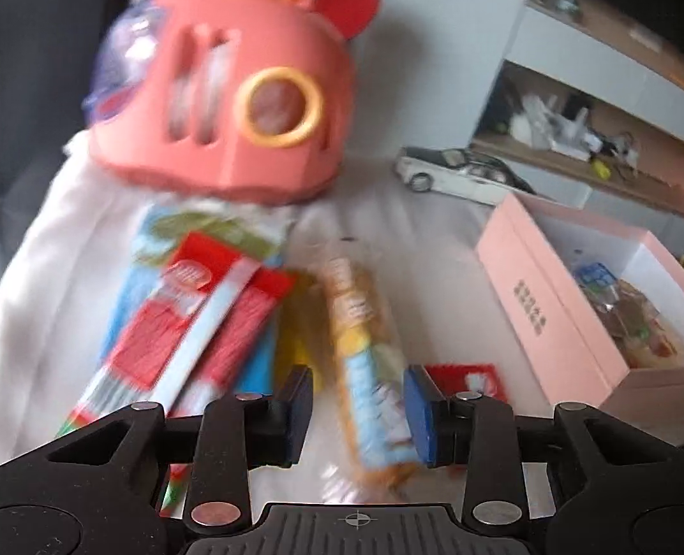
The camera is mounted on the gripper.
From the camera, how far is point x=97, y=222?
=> That's 30.8 cm.
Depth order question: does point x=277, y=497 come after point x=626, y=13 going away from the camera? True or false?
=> false
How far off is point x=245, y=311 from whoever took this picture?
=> Maybe 23.2 cm.
